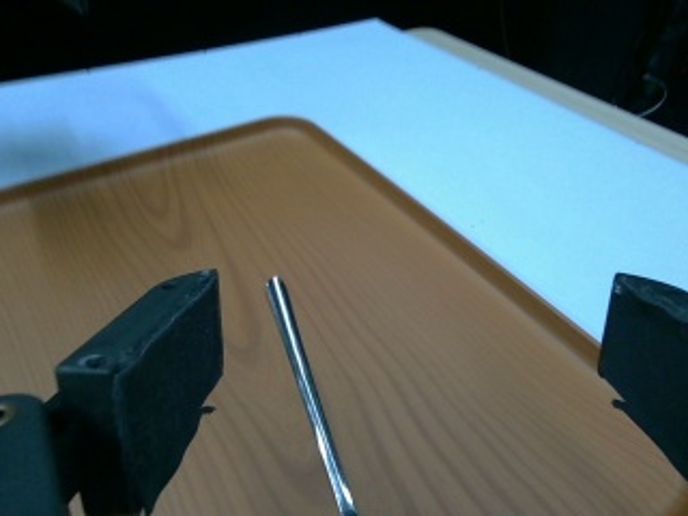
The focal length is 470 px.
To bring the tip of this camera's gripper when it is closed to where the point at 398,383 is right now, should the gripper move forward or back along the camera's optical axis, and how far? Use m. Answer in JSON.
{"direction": "forward", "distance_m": 0.111}

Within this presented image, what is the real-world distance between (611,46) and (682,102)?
0.460m

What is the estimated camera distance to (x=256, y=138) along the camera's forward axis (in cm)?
39.7

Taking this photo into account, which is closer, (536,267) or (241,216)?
(536,267)

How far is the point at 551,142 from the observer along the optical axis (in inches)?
15.86

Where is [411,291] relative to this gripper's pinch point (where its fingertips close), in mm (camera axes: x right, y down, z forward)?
(25, 13, 155)

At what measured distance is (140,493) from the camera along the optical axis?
2.60 inches

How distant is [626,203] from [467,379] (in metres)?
0.214

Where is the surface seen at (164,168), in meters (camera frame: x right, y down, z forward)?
(-0.137, -0.068, 0.364)

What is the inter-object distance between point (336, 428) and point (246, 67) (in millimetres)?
441

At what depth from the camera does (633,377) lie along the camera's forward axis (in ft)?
0.270

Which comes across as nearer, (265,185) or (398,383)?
(398,383)

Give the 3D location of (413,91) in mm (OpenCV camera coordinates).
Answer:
(72, -172, 478)

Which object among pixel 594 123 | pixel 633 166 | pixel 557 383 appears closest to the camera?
pixel 557 383

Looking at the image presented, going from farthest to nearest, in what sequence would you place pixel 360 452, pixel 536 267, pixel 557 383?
pixel 536 267
pixel 557 383
pixel 360 452

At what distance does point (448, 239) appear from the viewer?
294mm

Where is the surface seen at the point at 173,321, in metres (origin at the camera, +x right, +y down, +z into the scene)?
(-0.027, 0.010, 0.074)

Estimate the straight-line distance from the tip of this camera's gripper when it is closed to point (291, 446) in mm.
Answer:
122

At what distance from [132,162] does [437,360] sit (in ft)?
0.901

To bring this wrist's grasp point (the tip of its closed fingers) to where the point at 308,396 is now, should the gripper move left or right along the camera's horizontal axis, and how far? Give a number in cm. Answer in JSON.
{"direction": "left", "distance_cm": 3.0}

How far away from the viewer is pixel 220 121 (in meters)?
0.430

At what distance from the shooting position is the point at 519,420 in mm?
208

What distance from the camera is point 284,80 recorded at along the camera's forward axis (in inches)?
19.62

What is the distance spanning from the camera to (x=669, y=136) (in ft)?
1.490

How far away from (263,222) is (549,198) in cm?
21.0

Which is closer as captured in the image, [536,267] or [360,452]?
[360,452]
